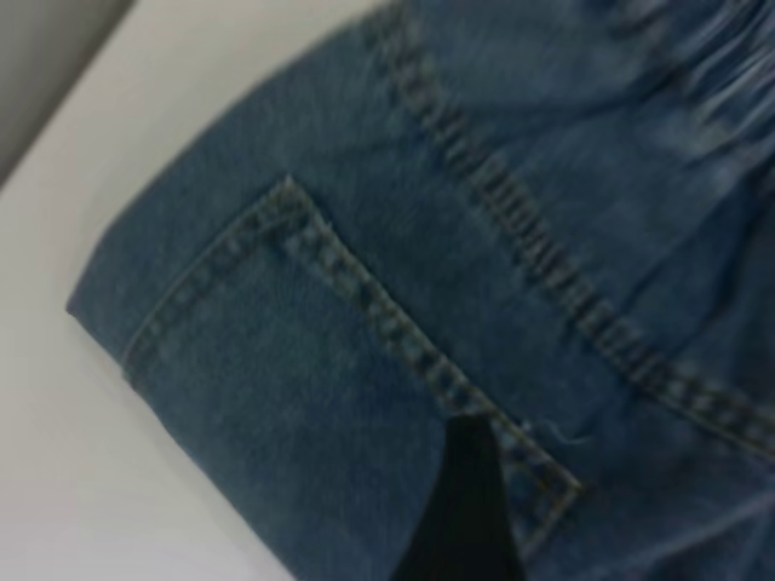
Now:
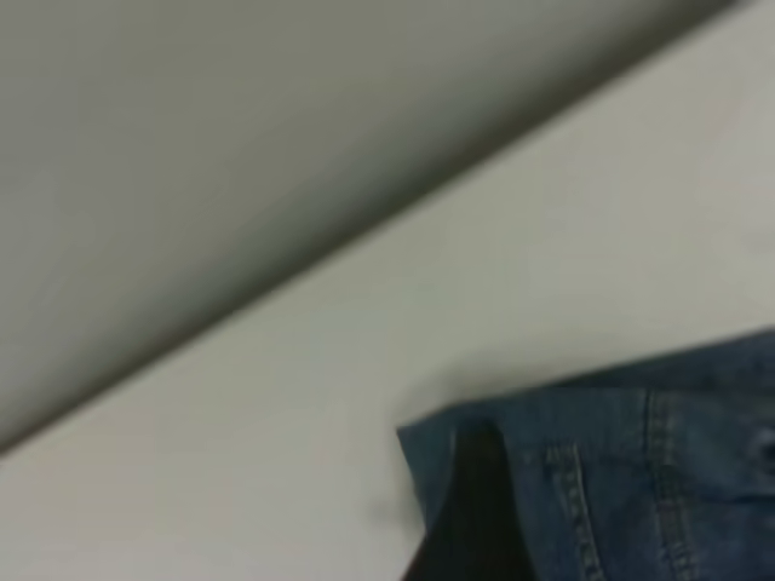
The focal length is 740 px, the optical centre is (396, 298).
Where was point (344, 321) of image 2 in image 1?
out of view
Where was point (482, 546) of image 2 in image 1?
on the gripper
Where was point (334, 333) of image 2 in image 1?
out of view
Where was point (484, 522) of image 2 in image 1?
on the gripper
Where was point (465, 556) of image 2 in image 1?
on the gripper
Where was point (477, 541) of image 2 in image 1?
on the gripper
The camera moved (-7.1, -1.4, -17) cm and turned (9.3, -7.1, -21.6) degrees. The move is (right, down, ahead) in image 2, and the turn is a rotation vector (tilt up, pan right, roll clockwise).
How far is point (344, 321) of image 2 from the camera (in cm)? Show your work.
Match in image 1: out of view, so can't triangulate
Estimated depth ≈ 41.1 cm
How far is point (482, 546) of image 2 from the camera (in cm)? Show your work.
Match in image 1: it moves with the camera, so can't triangulate
Estimated depth ≈ 8.7 cm
